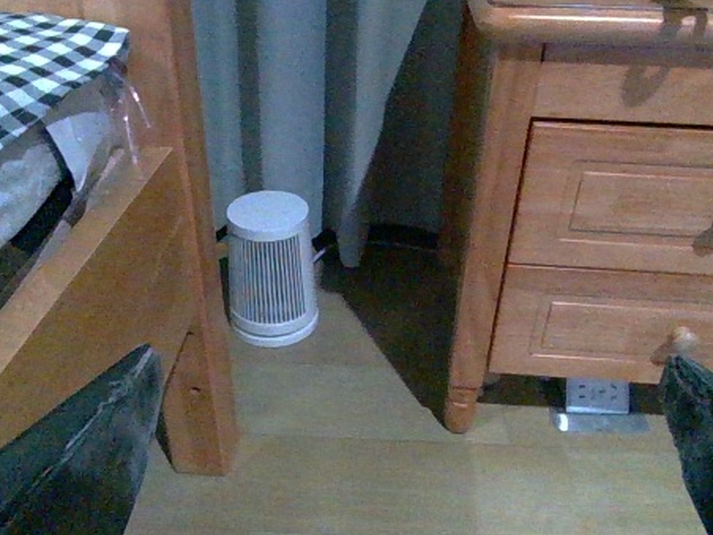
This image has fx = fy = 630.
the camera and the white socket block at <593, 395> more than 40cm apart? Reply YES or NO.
YES
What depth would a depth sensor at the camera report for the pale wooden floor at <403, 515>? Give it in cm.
69.1cm
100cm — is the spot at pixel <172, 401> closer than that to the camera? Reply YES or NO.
YES
